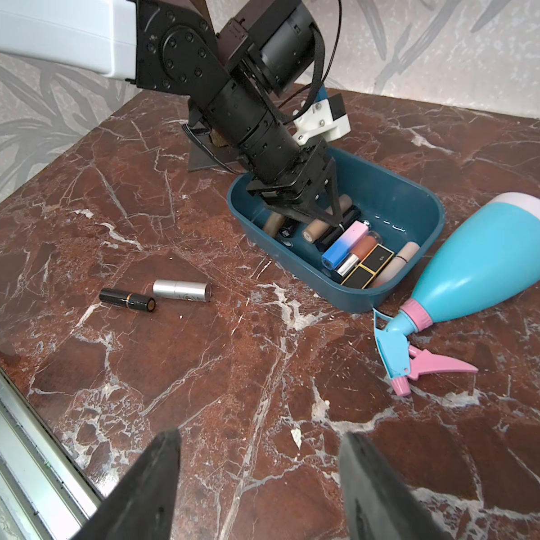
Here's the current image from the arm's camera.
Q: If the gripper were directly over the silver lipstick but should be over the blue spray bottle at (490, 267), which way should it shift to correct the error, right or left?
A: right
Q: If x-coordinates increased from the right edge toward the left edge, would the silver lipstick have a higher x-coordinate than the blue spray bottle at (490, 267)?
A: yes
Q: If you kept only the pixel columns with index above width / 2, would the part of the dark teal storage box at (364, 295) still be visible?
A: yes
